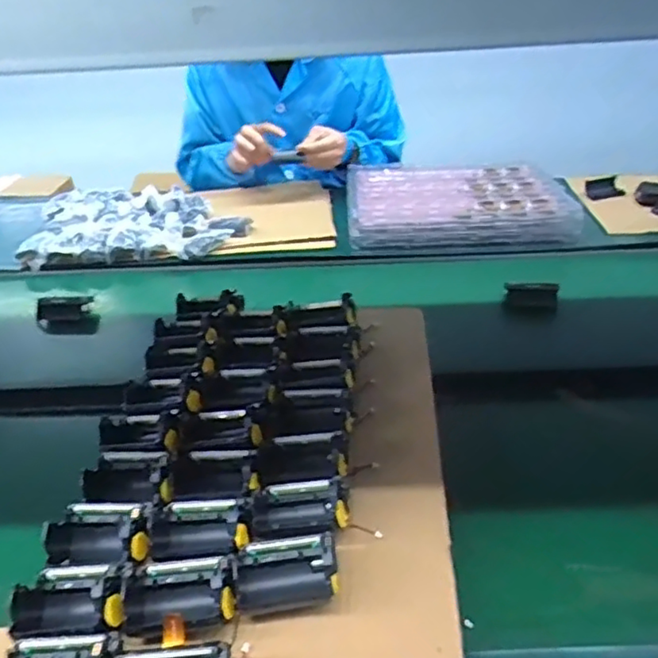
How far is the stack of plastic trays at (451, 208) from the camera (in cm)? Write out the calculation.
Edge pixels: (347, 210), (581, 207)
True span ≈ 42.2 cm
Span in pixels = √((581 − 347)² + (210 − 207)²) = 234 px
Focal length ≈ 620 px
Distance from the camera = focal length × true span ÷ span in pixels = 620 × 42.2 ÷ 234 = 111.8 cm
